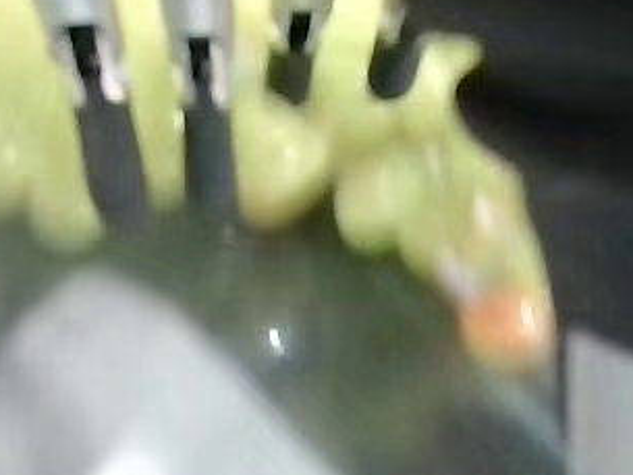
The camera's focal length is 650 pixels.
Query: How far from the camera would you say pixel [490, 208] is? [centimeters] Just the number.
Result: 16
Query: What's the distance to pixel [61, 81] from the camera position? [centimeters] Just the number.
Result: 14
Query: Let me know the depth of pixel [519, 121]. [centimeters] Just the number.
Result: 6
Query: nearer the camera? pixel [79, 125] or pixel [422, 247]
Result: pixel [79, 125]
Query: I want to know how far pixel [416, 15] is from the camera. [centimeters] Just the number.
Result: 7
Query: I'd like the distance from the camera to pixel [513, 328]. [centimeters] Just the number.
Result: 16
